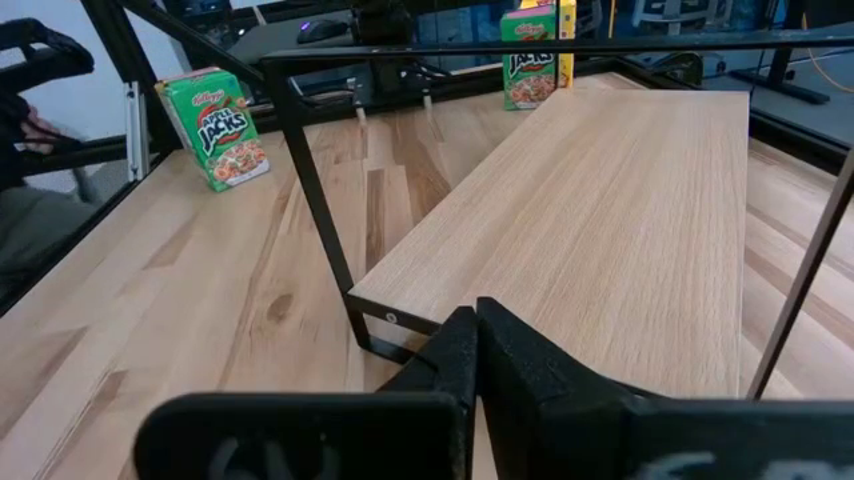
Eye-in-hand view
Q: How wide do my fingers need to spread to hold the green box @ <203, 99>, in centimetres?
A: Best guess: 8.3 centimetres.
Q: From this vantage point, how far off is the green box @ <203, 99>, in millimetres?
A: Close to 485 millimetres.
